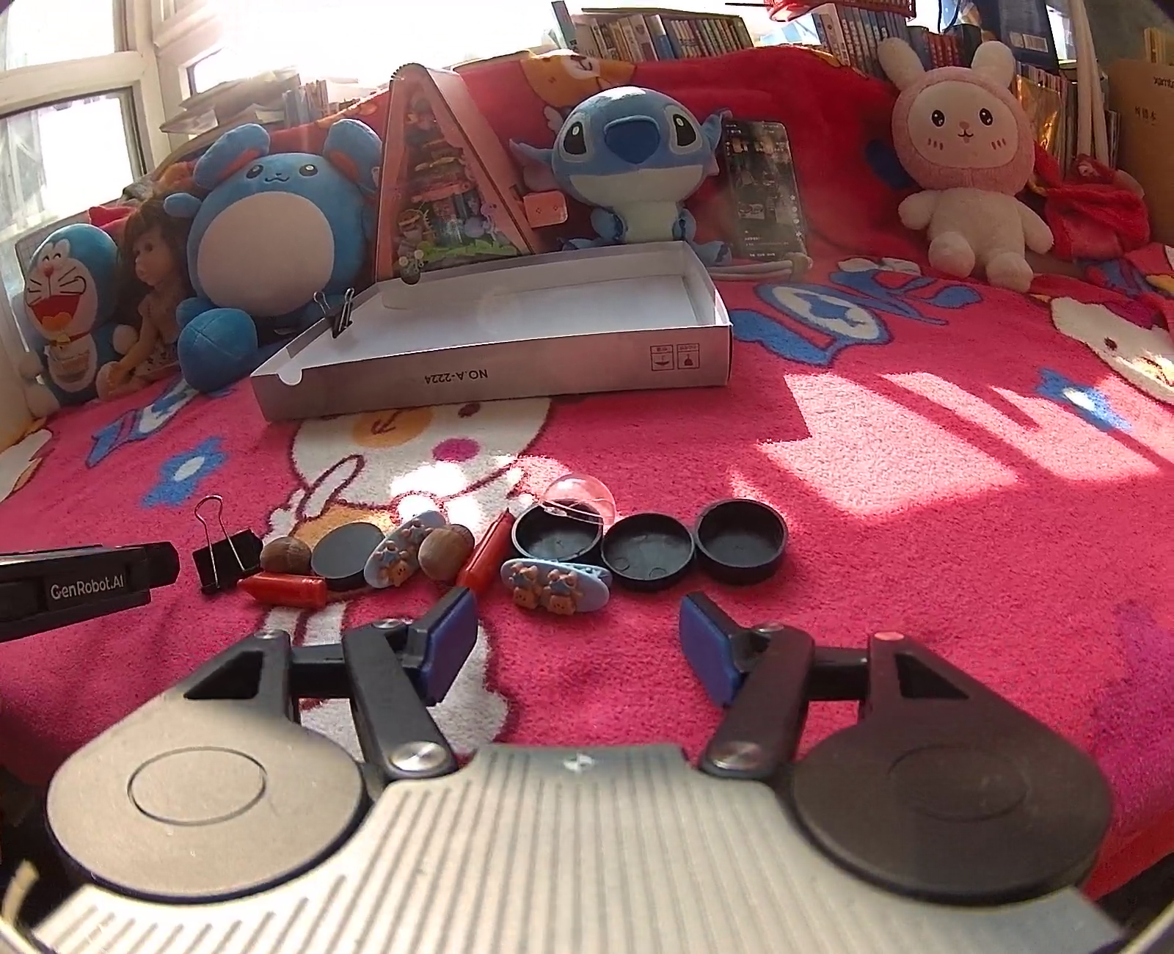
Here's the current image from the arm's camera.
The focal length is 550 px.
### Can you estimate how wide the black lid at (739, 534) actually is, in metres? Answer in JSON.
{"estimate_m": 0.033}

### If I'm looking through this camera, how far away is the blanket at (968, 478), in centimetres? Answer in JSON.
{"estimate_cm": 20.0}

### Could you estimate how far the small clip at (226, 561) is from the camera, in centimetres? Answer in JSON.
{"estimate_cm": 19.9}

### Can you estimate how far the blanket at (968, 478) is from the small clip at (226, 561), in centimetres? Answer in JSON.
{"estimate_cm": 32.8}

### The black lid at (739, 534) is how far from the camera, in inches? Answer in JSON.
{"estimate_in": 7.7}

